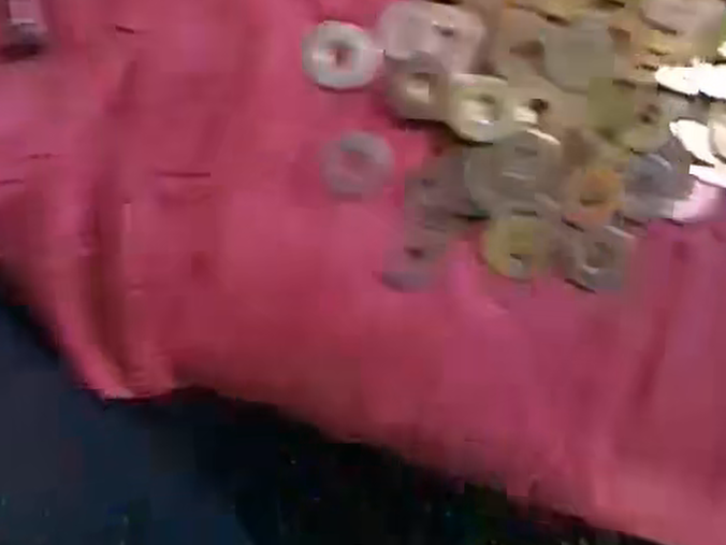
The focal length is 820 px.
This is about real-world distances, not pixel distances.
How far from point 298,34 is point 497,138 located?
8.5 cm

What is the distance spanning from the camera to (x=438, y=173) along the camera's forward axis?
12.16 inches

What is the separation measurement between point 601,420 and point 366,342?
9.6 centimetres

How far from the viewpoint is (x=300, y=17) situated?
31.3 cm

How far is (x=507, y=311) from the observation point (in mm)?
314

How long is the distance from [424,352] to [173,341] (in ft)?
0.323

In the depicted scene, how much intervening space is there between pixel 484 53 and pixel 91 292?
17.4 centimetres

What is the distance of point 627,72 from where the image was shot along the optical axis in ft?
0.976

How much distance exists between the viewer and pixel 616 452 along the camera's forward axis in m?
0.315

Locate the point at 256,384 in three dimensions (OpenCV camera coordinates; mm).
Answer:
(-42, 44, 321)

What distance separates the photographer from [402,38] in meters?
0.309

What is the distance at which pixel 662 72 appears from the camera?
29.6 centimetres

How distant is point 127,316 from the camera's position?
31.6 cm

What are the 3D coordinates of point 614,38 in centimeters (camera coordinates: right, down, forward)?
(9.0, -8.3, 29.6)

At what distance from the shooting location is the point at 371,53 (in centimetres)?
31.0

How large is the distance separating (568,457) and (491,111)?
0.448ft

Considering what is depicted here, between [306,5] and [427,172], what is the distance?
0.255 feet

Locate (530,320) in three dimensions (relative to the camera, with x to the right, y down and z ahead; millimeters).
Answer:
(64, 19, 315)
